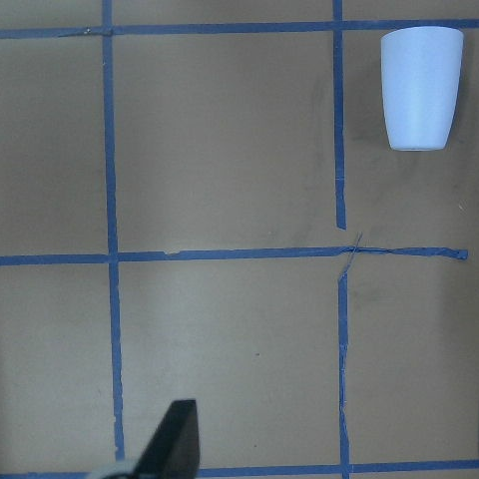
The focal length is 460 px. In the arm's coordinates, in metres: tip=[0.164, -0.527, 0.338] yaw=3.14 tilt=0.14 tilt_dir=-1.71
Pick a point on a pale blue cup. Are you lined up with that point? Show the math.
Pale blue cup: pixel (420, 55)
Where the gripper would land: (308, 301)
Gap right in the image ~ 0.108 m
Gap up in the image ~ 0.233 m
Image right, in the arm's axes = (cos(yaw), sin(yaw)) = (cos(3.14), sin(3.14)) = (-1.000, 0.002)
Image up, in the arm's axes = (-sin(yaw), cos(yaw)) = (-0.002, -1.000)
Move = gap right * image right + gap up * image up = 0.108 * (-1.000, 0.002) + 0.233 * (-0.002, -1.000) = (-0.108, -0.233) m
Goal = tip + move = (0.164, -0.527) + (-0.108, -0.233) = (0.056, -0.760) m
Length of the move = sqrt((-0.108)**2 + (-0.233)**2) = 0.257 m
Lined up (within 0.02 m)? 0.257 >= 0.02, so no
